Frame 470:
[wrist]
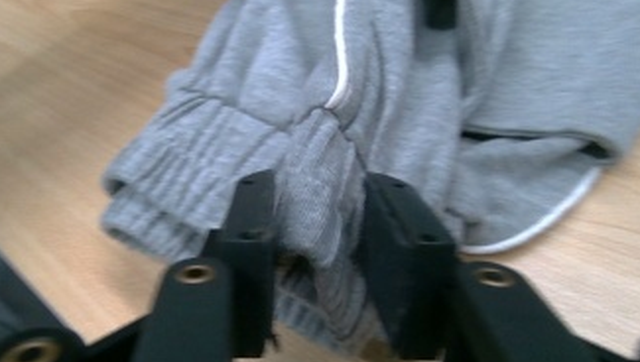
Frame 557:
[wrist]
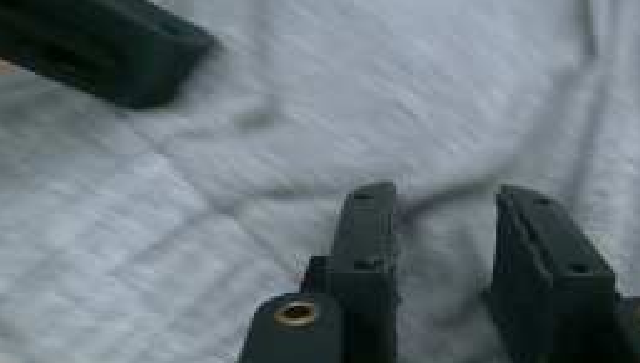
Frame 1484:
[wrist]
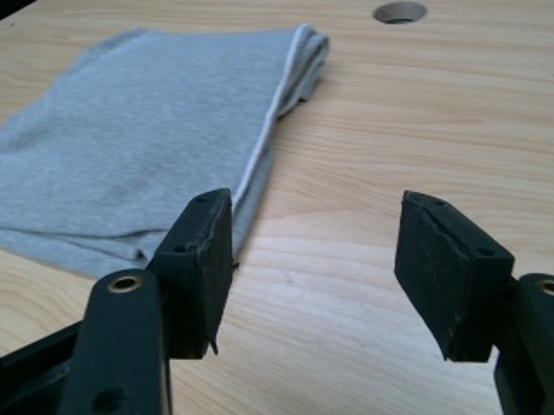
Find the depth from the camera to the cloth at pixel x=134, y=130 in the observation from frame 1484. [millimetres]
Roughly 253 mm.
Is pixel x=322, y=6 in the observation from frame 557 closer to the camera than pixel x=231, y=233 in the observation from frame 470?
No.
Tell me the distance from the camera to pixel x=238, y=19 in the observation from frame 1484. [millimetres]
Roughly 405 mm.
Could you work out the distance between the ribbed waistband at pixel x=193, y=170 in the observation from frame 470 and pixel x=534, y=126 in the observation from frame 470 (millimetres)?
Roughly 118 mm.
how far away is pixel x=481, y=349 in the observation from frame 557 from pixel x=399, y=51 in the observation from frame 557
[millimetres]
Roughly 95 mm.
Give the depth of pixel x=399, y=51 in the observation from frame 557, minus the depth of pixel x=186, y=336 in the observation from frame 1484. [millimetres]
90 mm.
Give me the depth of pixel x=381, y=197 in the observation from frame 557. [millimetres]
Roughly 94 mm.
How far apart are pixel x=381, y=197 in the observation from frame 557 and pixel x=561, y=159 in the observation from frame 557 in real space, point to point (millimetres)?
Roughly 69 mm.
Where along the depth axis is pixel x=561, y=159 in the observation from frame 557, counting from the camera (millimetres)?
Roughly 137 mm.
